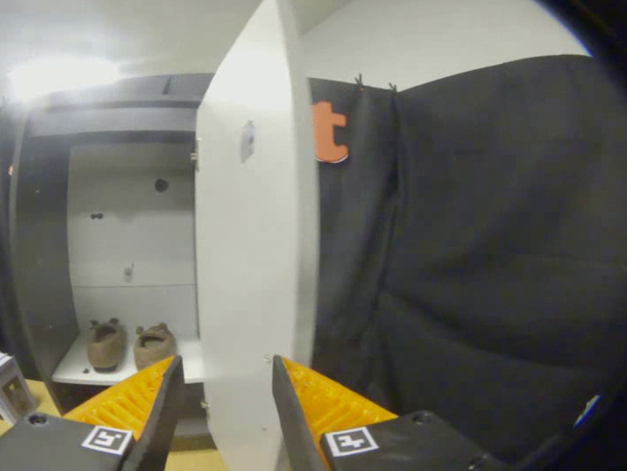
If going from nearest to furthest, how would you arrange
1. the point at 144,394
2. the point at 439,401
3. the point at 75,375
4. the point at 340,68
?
the point at 144,394, the point at 75,375, the point at 439,401, the point at 340,68

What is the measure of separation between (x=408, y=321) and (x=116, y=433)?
3.659 feet

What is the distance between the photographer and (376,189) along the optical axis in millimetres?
1066

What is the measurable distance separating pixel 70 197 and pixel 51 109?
31.9 centimetres

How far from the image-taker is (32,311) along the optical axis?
312mm

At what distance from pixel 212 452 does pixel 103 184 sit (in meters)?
0.880

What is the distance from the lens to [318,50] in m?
1.557

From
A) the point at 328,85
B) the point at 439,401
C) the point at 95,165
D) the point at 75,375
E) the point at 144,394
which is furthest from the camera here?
the point at 328,85

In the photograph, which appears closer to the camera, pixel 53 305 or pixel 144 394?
pixel 144 394

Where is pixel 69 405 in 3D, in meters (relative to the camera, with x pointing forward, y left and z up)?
(0.356, 0.502, -0.441)

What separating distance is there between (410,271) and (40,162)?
1178mm

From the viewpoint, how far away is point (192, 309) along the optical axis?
716 millimetres

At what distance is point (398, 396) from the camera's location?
0.995m

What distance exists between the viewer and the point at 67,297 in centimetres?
51.1

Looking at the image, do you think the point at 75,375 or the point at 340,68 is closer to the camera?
the point at 75,375

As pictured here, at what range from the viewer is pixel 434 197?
99.7cm

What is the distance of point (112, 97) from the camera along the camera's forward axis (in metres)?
0.398

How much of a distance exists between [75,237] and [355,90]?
3.851ft

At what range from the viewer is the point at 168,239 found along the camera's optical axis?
2.269 feet

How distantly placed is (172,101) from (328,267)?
2.593 feet

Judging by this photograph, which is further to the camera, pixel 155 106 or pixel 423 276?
pixel 423 276

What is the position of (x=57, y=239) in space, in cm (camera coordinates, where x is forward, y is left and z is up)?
(48.1, 58.4, -0.5)

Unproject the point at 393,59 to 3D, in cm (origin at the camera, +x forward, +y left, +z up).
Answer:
(112.5, -45.7, 95.5)
